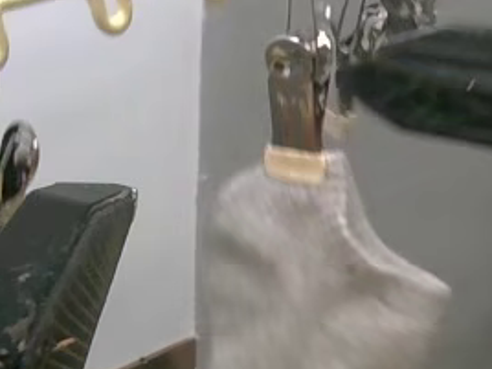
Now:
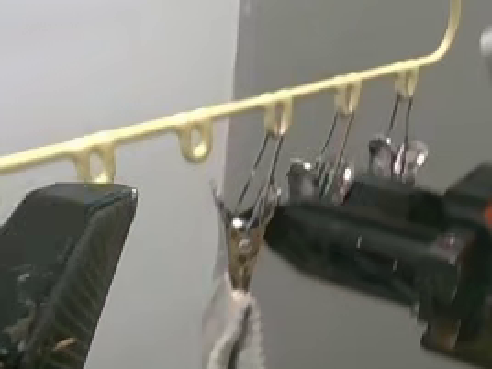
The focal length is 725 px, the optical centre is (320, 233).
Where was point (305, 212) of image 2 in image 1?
moved
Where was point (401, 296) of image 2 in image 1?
moved
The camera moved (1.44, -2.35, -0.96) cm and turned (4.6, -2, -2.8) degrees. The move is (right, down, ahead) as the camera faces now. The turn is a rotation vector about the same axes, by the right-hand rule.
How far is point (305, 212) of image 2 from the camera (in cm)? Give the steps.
Match in image 1: it moved, so can't triangulate
Depth ≈ 22.6 cm
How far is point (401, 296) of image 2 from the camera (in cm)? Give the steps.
Match in image 1: it moved, so can't triangulate
Depth ≈ 22.2 cm
